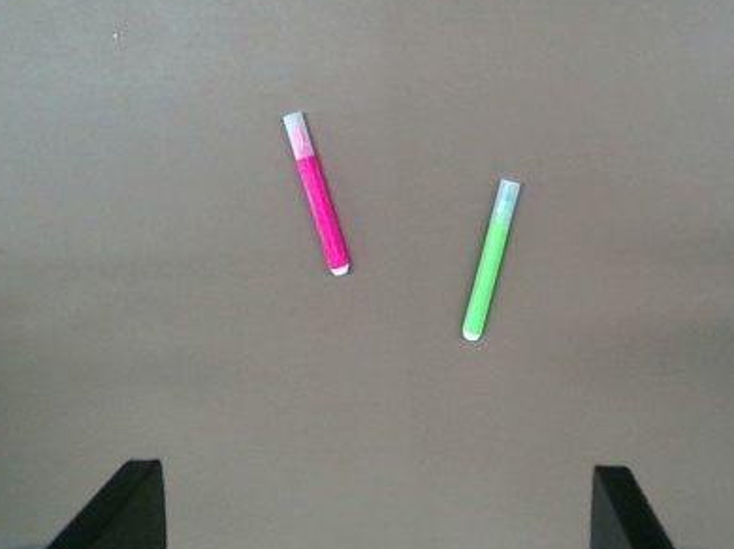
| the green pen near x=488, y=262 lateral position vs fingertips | 57 mm right. |
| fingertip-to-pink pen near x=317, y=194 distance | 423 mm. |
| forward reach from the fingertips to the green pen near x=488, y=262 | 409 mm. |
